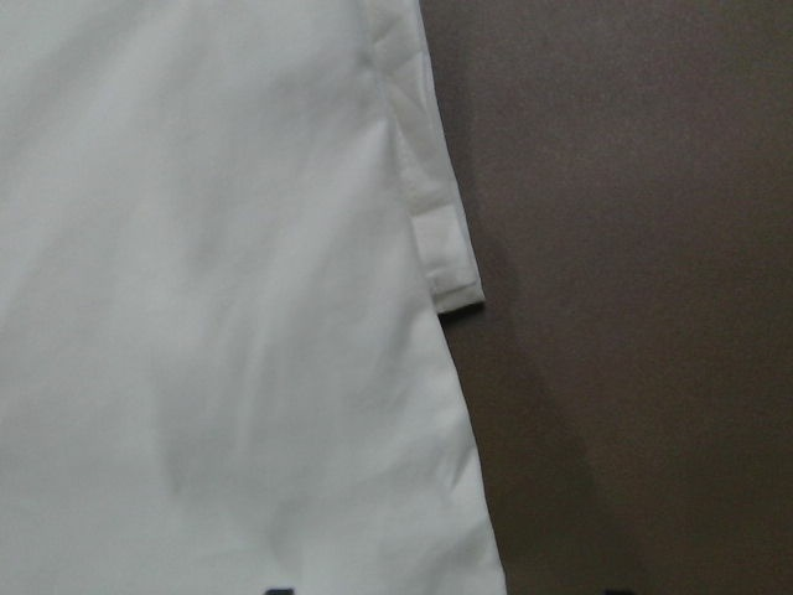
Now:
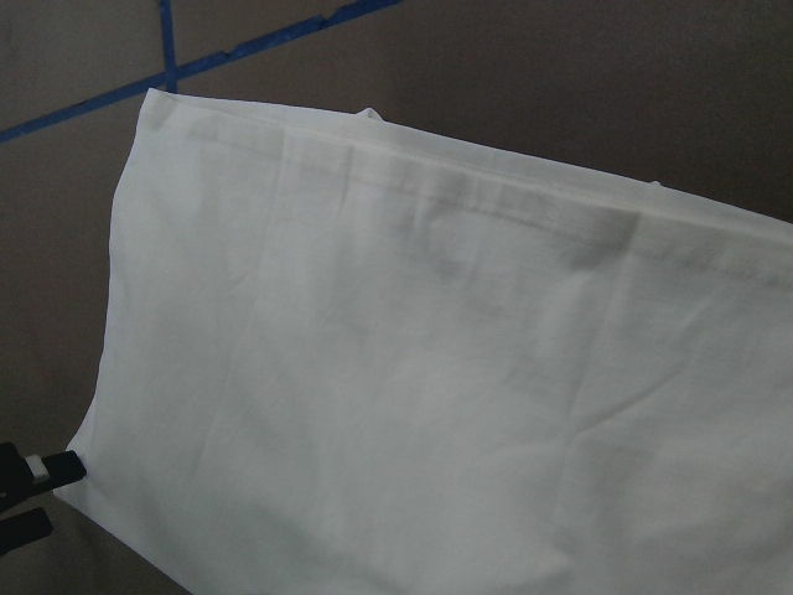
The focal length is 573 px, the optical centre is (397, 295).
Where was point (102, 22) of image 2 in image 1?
out of view
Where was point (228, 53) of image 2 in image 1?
out of view
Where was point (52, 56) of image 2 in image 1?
out of view
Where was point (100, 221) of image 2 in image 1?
out of view
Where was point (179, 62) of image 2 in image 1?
out of view
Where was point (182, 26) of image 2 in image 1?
out of view
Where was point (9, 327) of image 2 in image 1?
out of view
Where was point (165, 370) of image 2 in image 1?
out of view
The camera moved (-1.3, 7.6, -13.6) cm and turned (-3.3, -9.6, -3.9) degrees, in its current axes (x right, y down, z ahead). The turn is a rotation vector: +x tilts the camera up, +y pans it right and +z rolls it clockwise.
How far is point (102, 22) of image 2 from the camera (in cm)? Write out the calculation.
Same point in image 1: out of view, so can't triangulate
Depth ≈ 43.3 cm
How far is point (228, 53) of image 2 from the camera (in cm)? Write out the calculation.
Same point in image 1: out of view, so can't triangulate
Depth ≈ 38.0 cm
